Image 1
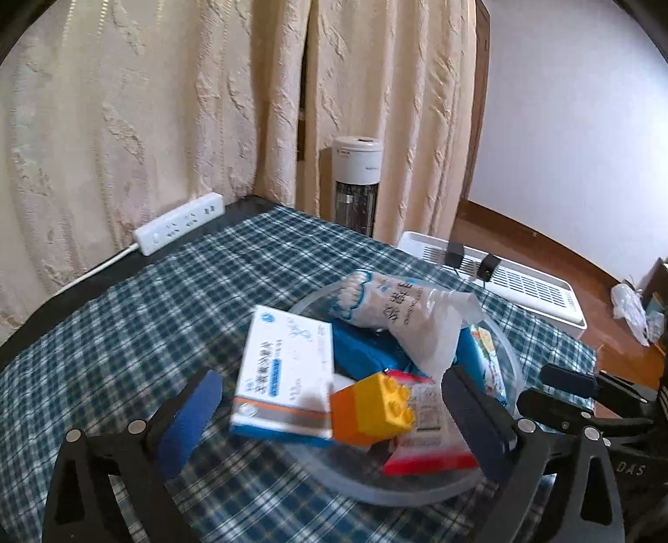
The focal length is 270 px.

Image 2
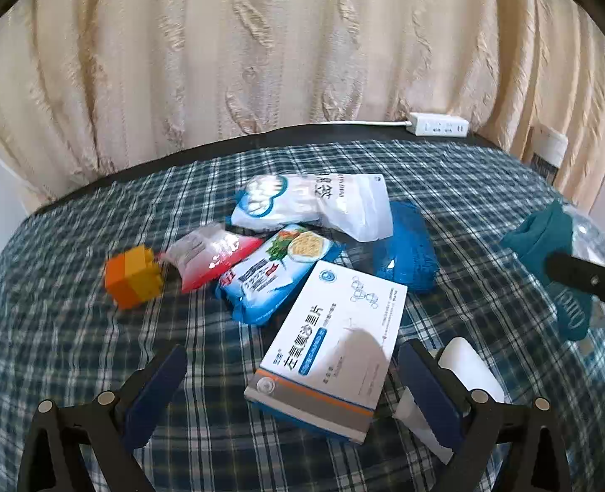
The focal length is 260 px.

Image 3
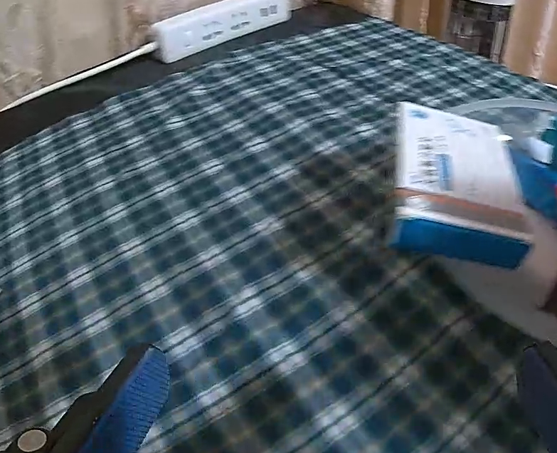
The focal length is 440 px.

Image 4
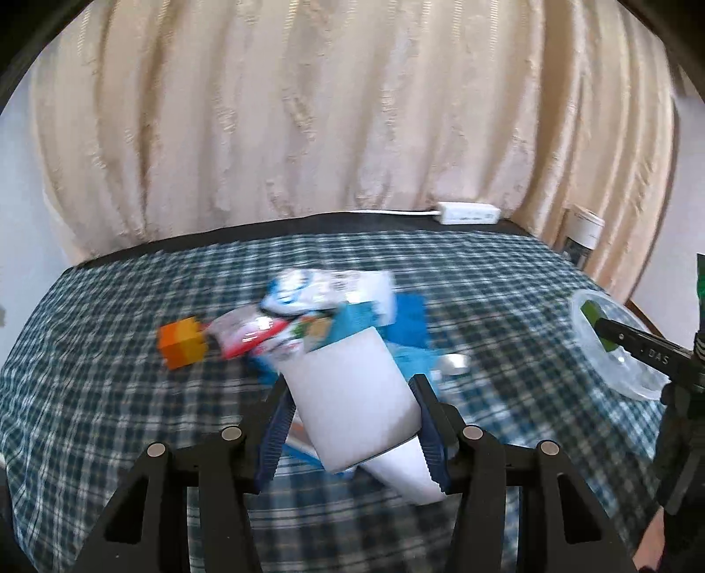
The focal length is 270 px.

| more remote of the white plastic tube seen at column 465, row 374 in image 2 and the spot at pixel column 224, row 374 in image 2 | the spot at pixel column 224, row 374 in image 2 |
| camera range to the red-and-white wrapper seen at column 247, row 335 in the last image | 0.229 metres |
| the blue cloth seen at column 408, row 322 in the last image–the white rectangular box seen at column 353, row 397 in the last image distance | 0.176 metres |
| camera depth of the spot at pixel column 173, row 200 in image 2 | 0.290 metres |
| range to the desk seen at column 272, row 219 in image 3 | 0.268 metres |
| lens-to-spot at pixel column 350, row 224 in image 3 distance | 0.258 metres |
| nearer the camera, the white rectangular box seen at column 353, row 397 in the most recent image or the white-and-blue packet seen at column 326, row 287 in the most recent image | the white rectangular box |
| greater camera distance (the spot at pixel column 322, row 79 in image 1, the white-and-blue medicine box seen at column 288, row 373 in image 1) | the spot at pixel column 322, row 79 in image 1 |
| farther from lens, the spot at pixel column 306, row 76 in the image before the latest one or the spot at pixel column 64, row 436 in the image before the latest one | the spot at pixel column 306, row 76 in the image before the latest one |
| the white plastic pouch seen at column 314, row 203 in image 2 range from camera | 0.200 metres |
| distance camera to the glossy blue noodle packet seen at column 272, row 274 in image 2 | 0.167 metres |
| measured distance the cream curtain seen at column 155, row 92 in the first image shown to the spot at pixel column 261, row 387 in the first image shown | 0.460 metres |
